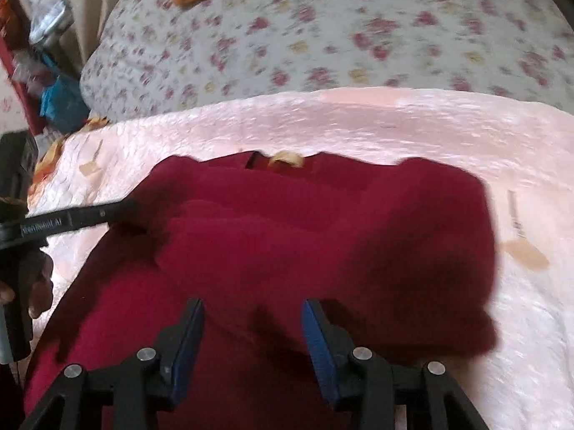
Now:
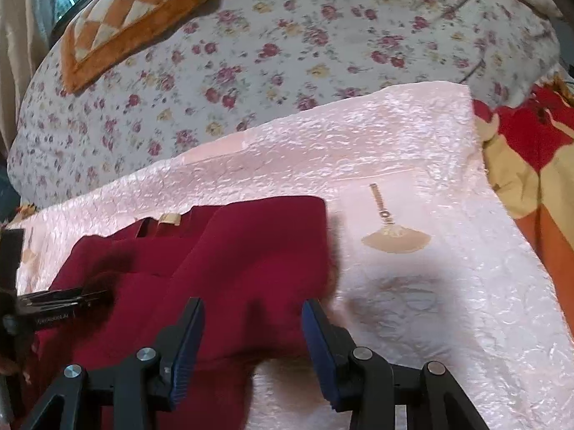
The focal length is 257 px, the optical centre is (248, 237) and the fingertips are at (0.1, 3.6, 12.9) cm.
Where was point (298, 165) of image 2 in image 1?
[448, 144]
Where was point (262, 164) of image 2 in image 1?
[413, 130]
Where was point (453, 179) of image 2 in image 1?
out of view
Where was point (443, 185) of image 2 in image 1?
[566, 218]
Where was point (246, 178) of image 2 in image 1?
[390, 139]
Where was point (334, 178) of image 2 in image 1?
[479, 171]
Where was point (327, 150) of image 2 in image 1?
[480, 140]
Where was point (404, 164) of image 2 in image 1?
[539, 183]
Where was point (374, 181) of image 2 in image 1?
[512, 188]
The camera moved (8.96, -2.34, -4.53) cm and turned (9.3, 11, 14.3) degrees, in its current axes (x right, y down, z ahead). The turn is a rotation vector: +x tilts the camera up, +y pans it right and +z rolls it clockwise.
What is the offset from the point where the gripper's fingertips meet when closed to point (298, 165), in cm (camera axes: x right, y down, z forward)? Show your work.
Same point in image 1: (448, 144)
Lens distortion: too large to triangulate
Depth ≈ 30.6 cm
Right of the camera ≈ 6.1 cm
Down from the camera ≈ -9.0 cm
Offset = (right, down, depth) - fingertips = (6.1, -9.0, 30.6) - (0.1, 3.6, 12.9) = (6.0, -12.6, 17.7) cm
Would closing now pinch that exact spot? no
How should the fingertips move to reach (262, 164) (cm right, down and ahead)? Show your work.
Same point in image 1: (413, 130)
Lens distortion: too large to triangulate
Depth ≈ 32.0 cm
Right of the camera ≈ 1.7 cm
Down from the camera ≈ -9.4 cm
Offset = (right, down, depth) - fingertips = (1.7, -9.4, 32.0) - (0.1, 3.6, 12.9) = (1.6, -13.0, 19.1) cm
Would closing now pinch that exact spot? no
